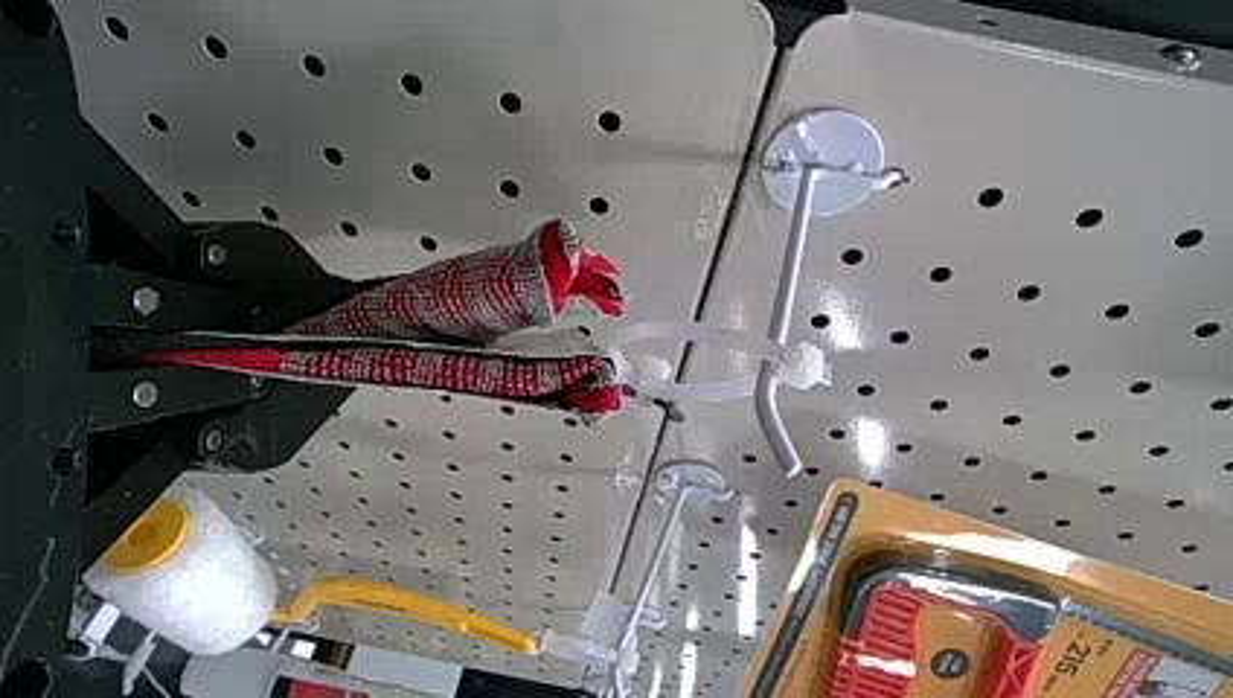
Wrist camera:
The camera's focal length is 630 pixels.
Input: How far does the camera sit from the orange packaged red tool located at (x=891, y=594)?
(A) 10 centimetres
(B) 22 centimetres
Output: (B)
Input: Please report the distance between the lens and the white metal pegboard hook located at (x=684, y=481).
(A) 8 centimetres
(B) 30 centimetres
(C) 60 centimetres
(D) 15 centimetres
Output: (B)
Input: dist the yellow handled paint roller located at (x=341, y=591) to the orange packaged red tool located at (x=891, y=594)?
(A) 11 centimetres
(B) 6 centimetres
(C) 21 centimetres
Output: (C)
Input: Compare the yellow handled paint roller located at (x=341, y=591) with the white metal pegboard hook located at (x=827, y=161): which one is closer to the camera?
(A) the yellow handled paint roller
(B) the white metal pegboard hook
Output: (B)
